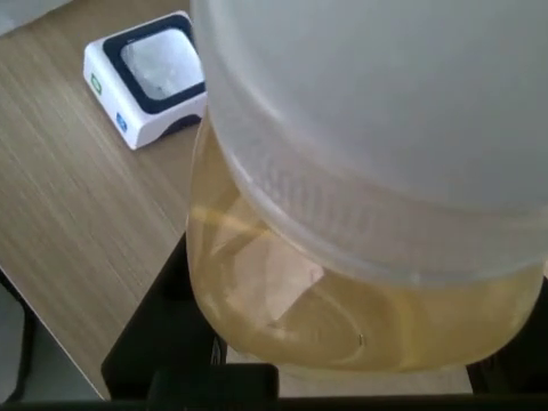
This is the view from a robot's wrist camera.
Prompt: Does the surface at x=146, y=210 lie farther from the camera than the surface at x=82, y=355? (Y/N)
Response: Y.

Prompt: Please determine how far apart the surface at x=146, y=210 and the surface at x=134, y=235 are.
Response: 28 mm.

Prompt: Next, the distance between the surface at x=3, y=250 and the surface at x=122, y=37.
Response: 220 mm.

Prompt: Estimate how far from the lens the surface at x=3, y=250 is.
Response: 332 mm.

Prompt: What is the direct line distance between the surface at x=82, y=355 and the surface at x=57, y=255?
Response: 91 mm.

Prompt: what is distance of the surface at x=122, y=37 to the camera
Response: 363 mm.

